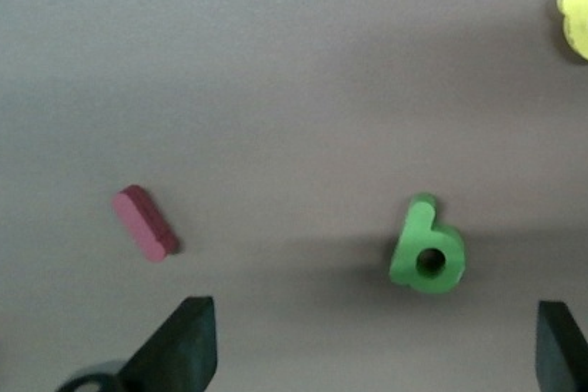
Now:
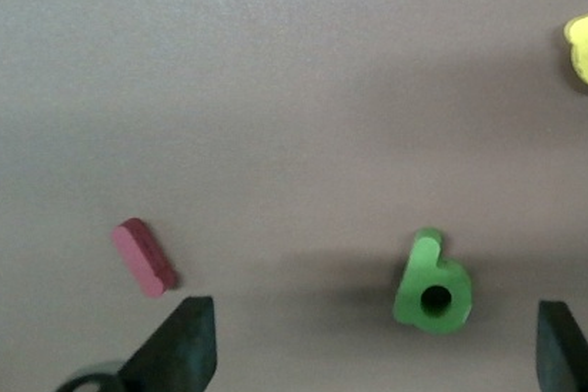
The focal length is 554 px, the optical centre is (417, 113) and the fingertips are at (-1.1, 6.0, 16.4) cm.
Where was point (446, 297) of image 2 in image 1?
[440, 259]
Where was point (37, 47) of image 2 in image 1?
[32, 16]
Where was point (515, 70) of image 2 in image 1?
[509, 40]
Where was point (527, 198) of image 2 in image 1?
[519, 164]
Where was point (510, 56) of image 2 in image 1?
[503, 26]
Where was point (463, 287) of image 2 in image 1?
[456, 249]
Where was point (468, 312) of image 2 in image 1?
[462, 273]
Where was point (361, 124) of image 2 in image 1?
[358, 93]
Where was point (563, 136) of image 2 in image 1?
[554, 104]
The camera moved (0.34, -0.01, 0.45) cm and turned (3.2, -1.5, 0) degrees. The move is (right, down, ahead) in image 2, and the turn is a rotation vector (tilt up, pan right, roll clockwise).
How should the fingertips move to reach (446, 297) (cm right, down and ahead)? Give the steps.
Same point in image 1: (440, 259)
Lens distortion: small
Without the rotation = (440, 259) rotated by (-3.2, 1.5, 0) degrees = (455, 293)
Disparity in x = 455 − 446 = 9 px, too small to triangulate
Depth by eye ≈ 18.8 cm
Right of the camera = (x − centre x) × depth / focal length = (446 − 417) × 18.8 / 554 = 1.0 cm
Down from the camera = (y − centre y) × depth / focal length = (297 − 113) × 18.8 / 554 = 6.2 cm
From the fingertips = (right, down, depth) − fingertips = (1.0, 6.2, 18.8) − (-1.1, 6.0, 16.4) = (2.1, 0.2, 2.4) cm
Would the fingertips close on that exact spot? no
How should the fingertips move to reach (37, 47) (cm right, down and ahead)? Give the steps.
Same point in image 1: (32, 16)
Lens distortion: small
Without the rotation = (32, 16) rotated by (-3.2, 1.5, 0) degrees = (56, 49)
Disparity in x = 56 − 37 = 19 px
Pixels from centre = 56 − 417 = -361 px
Depth = (focal length × move right − pixels from centre × move ahead) / disparity = (554 × 0.34 − (-361) × 0.45) / 19 = (188.36 − (-162.45)) / 19 = 350.81 / 19 = 18.5 cm
Right of the camera ≈ -12.9 cm
Down from the camera ≈ -2.2 cm
From the fingertips = (right, down, depth) − fingertips = (-12.9, -2.2, 18.5) − (-1.1, 6.0, 16.4) = (-11.8, -8.2, 2.1) cm
Would the fingertips close on that exact spot? no
